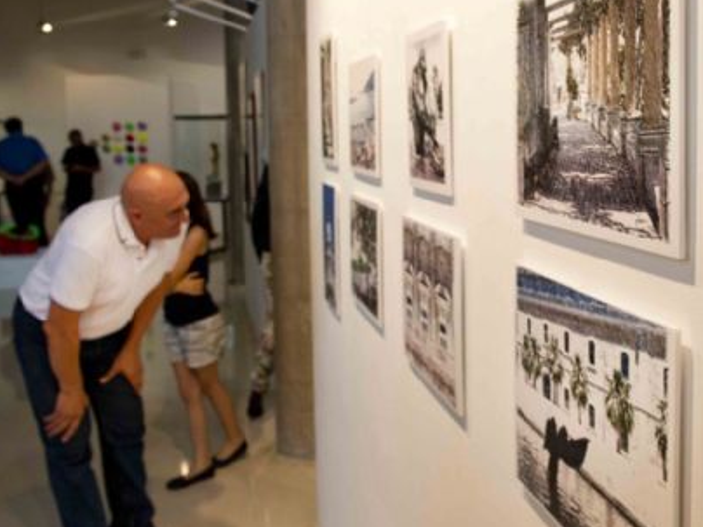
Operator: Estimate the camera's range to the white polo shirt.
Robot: Estimated at 4.24 m.
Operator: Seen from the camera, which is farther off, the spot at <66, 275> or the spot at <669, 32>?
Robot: The spot at <66, 275> is further away.
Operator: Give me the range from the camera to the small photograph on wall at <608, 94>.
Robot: I'd estimate 1.82 m.
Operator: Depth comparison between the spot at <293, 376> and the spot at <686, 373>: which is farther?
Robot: It would be the spot at <293, 376>.
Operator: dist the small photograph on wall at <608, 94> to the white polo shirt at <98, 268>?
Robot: ~2.93 m
